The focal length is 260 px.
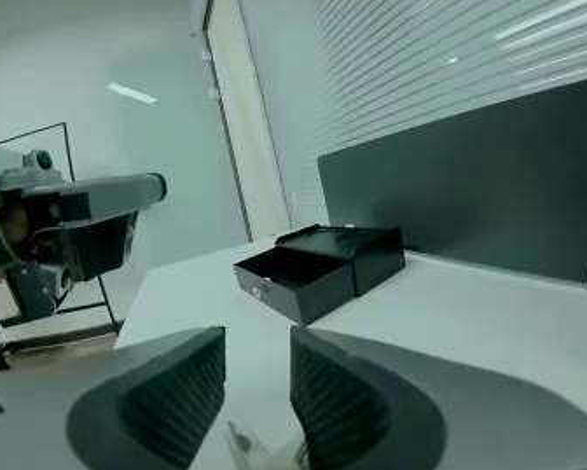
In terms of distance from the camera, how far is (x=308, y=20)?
61.4 centimetres

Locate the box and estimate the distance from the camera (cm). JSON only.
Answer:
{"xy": [320, 268], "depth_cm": 50.7}

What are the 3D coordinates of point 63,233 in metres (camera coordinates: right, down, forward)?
(-0.184, 0.004, 0.166)

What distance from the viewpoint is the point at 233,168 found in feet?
6.364

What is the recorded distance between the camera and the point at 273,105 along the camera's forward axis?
97.4cm

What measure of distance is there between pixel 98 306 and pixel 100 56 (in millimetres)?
2044

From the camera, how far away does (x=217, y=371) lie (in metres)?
0.103

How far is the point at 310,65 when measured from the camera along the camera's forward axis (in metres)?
0.687

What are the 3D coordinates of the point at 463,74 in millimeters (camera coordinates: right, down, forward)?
(278, -242, 340)

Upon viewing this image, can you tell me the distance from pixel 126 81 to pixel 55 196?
7.226 feet

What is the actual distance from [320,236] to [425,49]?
0.428 meters

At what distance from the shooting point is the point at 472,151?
349 millimetres

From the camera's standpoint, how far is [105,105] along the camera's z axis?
1.600 meters

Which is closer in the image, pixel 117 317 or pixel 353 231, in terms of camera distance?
pixel 353 231

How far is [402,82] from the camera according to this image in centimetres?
45.1

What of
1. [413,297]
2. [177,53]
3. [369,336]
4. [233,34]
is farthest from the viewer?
[177,53]

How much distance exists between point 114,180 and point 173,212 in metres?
1.923
